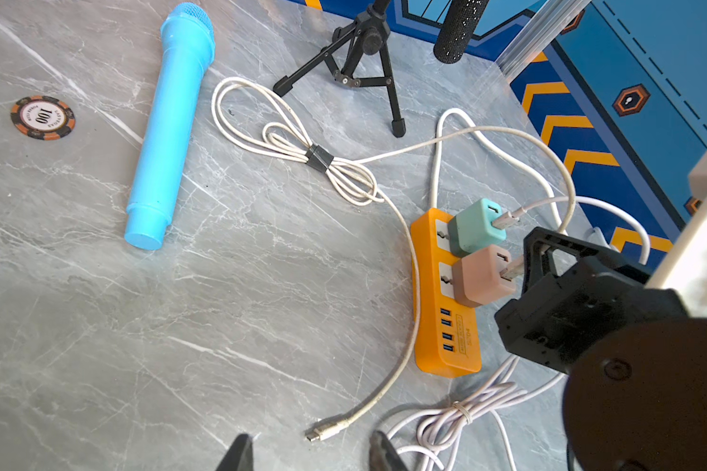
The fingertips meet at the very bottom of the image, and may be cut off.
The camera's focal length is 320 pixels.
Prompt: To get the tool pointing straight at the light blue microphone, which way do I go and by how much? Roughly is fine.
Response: 0.11 meters left; 0.13 meters up

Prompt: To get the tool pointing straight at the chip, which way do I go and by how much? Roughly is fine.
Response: 0.21 meters left; 0.07 meters up

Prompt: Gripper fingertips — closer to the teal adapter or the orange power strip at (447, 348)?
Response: the orange power strip

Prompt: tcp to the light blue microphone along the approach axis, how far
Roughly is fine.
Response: ~0.28 meters

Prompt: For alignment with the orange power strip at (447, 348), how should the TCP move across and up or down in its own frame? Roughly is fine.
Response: 0.12 meters right; 0.10 meters down

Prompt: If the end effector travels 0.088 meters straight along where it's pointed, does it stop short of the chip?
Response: yes

